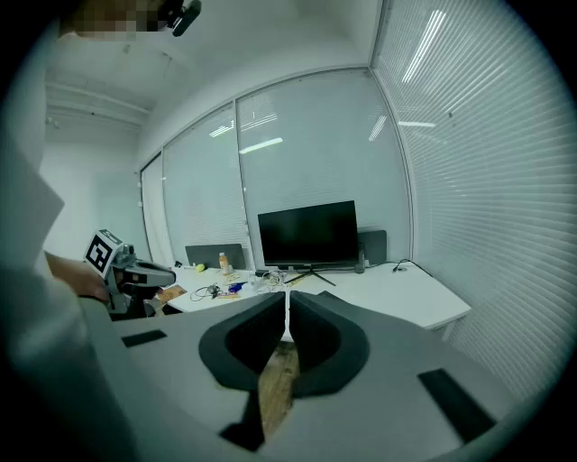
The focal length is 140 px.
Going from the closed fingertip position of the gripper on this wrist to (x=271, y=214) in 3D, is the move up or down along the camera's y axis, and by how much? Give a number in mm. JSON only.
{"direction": "up", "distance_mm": 146}

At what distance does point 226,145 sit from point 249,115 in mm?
345

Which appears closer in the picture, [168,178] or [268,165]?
[268,165]

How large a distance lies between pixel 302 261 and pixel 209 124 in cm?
165.9

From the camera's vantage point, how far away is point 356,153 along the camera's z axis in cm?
83.7

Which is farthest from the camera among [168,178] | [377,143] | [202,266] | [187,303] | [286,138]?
[168,178]

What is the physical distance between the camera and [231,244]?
1144mm

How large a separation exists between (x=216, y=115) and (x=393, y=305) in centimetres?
207.3

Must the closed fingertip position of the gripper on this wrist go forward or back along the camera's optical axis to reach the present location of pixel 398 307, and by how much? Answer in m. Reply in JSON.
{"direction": "forward", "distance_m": 0.332}

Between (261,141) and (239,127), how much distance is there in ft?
1.015

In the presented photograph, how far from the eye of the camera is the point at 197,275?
1103 mm

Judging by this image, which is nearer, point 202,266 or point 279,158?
point 279,158

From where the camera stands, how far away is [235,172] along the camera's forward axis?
3.598 feet

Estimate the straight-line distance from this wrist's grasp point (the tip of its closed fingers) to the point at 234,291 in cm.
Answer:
84.6

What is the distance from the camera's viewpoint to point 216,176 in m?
1.158

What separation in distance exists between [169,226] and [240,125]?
149.1cm

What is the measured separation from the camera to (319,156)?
0.908 metres

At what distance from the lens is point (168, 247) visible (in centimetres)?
151.3

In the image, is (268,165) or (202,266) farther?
(202,266)

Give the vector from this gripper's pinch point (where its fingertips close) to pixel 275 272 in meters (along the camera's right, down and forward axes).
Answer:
(-0.088, 0.274, 0.867)

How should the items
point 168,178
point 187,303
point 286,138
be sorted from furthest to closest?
point 168,178 → point 286,138 → point 187,303

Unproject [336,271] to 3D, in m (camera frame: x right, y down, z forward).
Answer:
(0.344, 0.304, 0.916)

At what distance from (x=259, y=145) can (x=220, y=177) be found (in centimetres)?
46.0

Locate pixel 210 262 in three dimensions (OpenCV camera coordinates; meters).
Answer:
(-0.783, 0.339, 1.245)

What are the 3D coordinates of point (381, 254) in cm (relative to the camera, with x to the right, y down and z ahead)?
(64.8, 18.3, 83.0)

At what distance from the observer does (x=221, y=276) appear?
3.471ft
